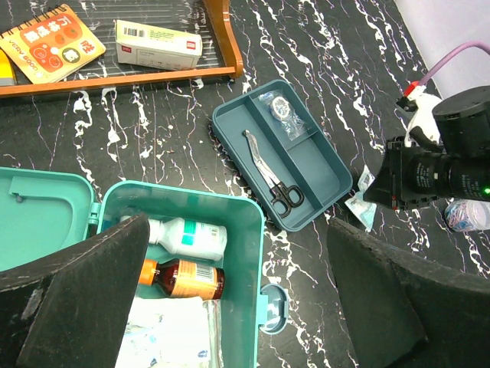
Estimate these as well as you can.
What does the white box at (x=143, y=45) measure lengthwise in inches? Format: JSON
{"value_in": 4.3}
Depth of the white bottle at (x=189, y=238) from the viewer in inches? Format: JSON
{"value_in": 14.1}
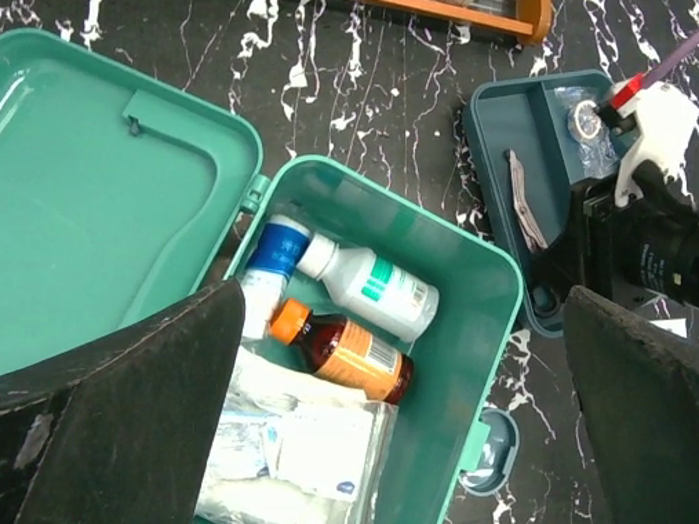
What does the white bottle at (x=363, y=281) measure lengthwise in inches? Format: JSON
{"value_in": 3.9}
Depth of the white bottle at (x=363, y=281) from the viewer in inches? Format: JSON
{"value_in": 14.4}
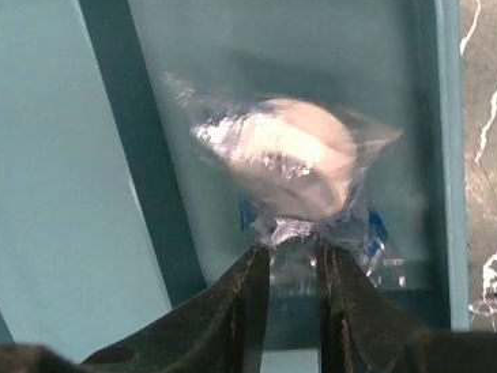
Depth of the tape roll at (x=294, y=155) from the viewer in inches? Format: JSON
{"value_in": 5.0}
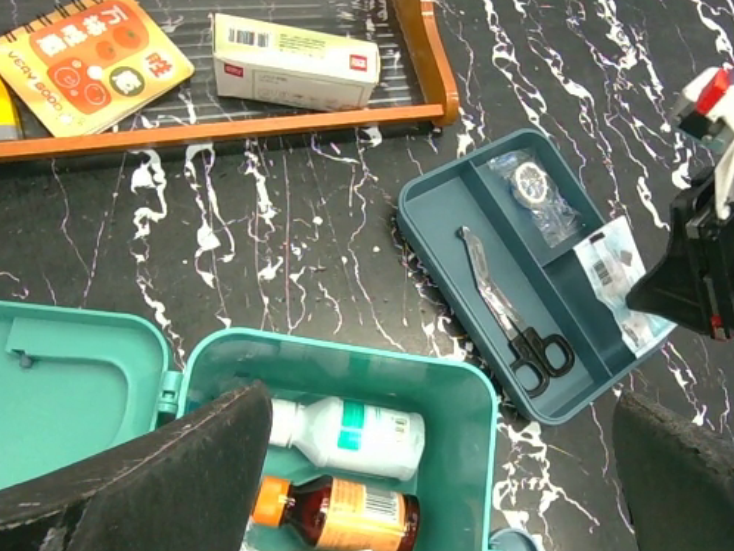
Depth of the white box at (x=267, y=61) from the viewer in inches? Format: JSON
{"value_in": 15.4}
